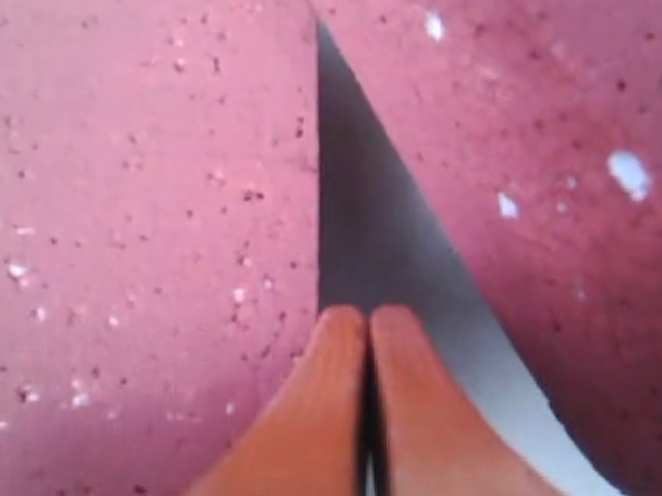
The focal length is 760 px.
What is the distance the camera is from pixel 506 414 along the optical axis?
17.9cm

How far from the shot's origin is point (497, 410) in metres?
0.180

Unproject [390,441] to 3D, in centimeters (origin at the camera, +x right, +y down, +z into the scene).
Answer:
(0.6, 2.0, 8.3)

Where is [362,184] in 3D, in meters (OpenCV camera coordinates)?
(0.008, -0.015, 0.181)

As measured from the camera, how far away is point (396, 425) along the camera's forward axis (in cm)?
8.4

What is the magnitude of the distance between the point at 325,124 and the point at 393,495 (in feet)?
0.395

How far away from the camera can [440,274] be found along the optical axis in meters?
0.181

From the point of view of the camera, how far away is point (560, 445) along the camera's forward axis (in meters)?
0.181

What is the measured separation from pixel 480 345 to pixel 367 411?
0.084m

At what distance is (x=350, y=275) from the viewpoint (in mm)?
178

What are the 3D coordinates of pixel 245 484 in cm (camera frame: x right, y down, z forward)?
(-0.8, 2.2, 7.4)

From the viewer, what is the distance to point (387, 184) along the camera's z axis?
0.182m

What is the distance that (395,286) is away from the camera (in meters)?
0.178

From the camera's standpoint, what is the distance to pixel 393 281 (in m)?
0.178
